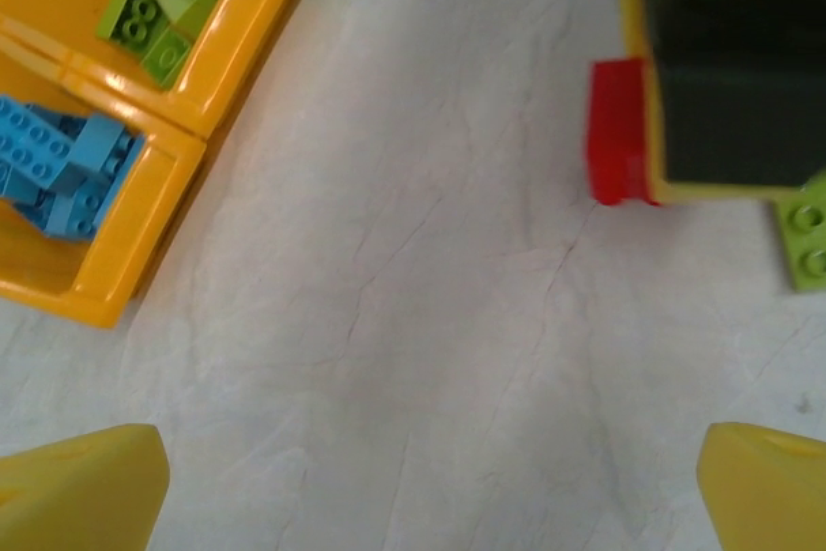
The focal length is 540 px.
Could you tell me the side and height adjustment to line the gripper up with the green brick seen at [823, 222]? Use a full sentence.
Answer: Aligning the claw with the green brick seen at [823, 222] in the end effector's frame takes 14 cm right and 0 cm up.
depth of the blue brick seen at [34, 147]
Use a full sentence.
Answer: The distance between the lens and the blue brick seen at [34, 147] is 31 cm.
How far to the left or right of where the gripper is pointing is the blue brick seen at [34, 147]? Use a full sentence.
Answer: The arm's lateral step to align the jaws with the blue brick seen at [34, 147] is 23 cm left.
Depth to the green brick seen at [823, 222], please. Use a full sentence.
Answer: From the viewpoint of this photo, the green brick seen at [823, 222] is 18 cm away.
